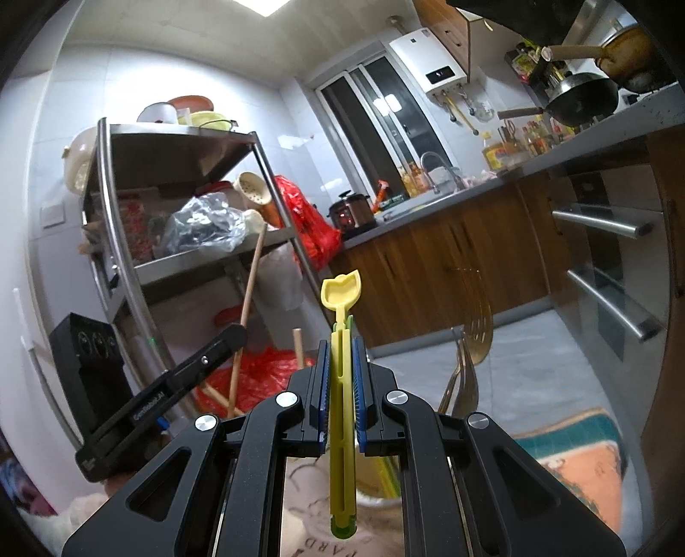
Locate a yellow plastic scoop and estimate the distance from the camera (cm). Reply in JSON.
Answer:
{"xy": [341, 386], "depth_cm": 10.4}

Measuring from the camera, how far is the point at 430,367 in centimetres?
133.2

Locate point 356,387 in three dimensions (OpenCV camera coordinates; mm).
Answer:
(5, 37, 89)

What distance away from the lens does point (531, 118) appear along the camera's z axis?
3.429 ft

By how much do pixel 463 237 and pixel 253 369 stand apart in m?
1.167

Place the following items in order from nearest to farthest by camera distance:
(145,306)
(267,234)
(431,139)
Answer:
(145,306) → (267,234) → (431,139)

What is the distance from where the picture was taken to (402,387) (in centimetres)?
127.9

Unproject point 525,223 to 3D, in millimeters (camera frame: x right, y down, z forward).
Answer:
(941, -309, 1095)

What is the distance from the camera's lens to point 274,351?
71.5 cm

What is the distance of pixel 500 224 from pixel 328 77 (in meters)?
1.956

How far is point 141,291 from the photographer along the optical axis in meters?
0.377

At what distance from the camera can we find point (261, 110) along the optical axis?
1.558m

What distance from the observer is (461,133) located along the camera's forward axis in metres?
1.531

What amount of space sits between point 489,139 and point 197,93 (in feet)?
6.143

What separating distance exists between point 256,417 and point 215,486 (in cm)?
2.6

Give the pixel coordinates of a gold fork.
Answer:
[465, 377]

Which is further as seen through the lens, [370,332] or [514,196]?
[370,332]

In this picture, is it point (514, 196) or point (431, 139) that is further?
point (431, 139)

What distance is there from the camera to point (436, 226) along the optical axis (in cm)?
131.4

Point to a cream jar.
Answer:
(313,514)
